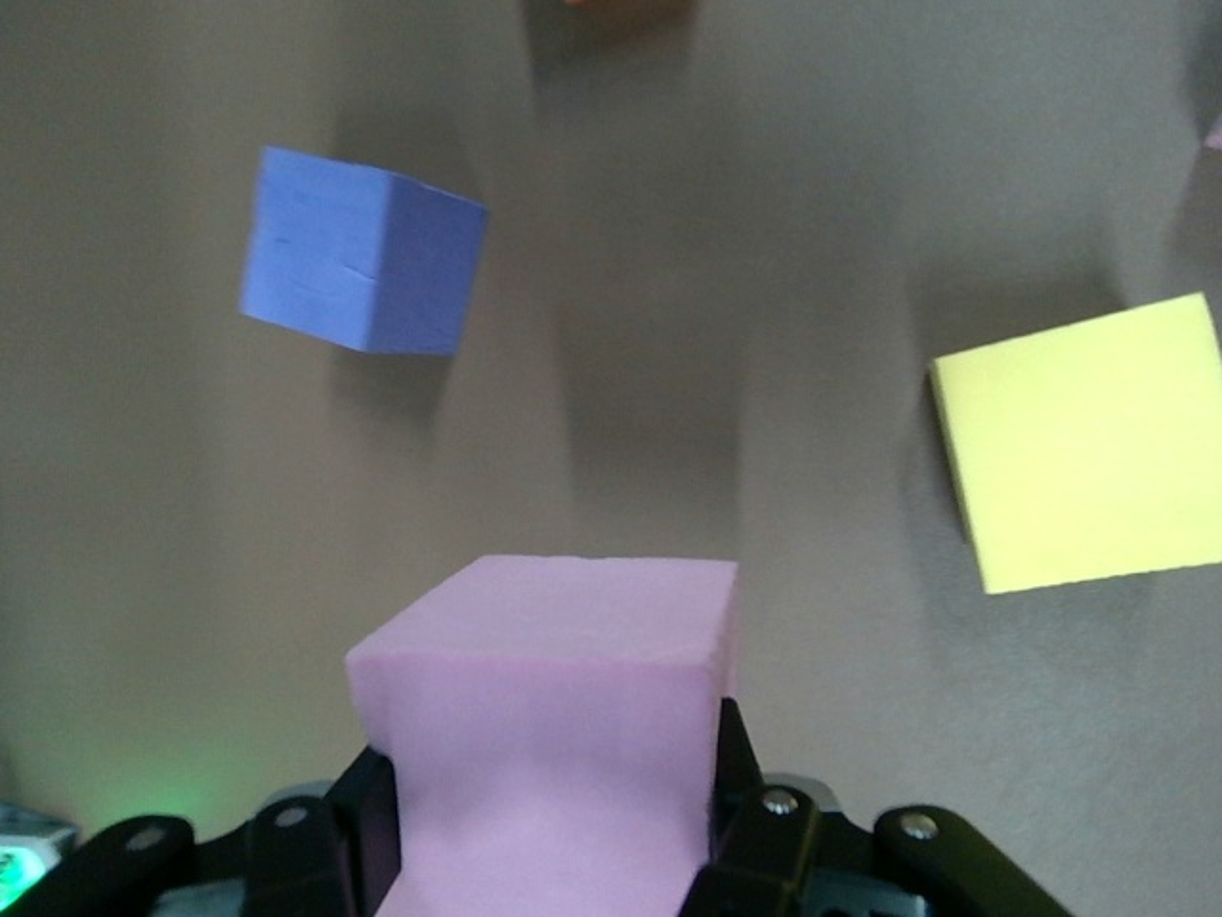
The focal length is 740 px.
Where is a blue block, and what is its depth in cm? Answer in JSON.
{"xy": [363, 256], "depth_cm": 25.0}
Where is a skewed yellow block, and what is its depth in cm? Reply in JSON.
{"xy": [1083, 428], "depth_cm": 17.8}
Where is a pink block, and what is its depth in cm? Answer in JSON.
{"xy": [541, 698], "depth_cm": 11.3}
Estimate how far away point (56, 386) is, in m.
0.406
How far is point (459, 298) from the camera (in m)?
0.298
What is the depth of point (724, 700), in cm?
15.1
